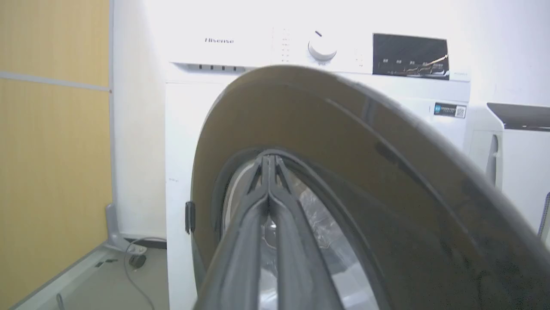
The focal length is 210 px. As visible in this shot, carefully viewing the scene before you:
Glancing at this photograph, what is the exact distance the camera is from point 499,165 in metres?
0.575

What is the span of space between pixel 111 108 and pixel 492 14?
5.539ft

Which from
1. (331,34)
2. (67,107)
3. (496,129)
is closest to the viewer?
(331,34)

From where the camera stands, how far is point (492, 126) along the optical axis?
58.6 centimetres

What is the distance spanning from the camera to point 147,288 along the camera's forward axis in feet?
2.596

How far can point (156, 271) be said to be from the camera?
2.877 ft

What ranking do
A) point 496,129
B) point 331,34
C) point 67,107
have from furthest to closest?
1. point 67,107
2. point 496,129
3. point 331,34

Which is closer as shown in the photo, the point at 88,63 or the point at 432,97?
the point at 432,97

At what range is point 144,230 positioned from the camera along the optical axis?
3.329 feet

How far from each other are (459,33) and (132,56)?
4.504 ft

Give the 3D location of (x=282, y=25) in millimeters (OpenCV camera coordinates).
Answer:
(20, -246, 412)

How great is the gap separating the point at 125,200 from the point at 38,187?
0.369m

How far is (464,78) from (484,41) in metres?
0.716

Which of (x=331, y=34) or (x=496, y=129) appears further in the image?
(x=496, y=129)

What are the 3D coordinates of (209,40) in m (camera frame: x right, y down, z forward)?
(-0.126, -0.219, 0.420)

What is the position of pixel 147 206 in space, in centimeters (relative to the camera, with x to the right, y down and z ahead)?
(-59.7, 27.2, 99.6)

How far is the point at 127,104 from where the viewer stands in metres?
0.921

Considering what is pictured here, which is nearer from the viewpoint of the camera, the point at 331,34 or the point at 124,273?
the point at 331,34

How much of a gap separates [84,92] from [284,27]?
83.8 centimetres

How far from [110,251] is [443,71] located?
4.627 ft

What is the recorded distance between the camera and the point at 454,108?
0.405m

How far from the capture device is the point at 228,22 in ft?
1.382

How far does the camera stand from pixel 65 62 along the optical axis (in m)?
0.703
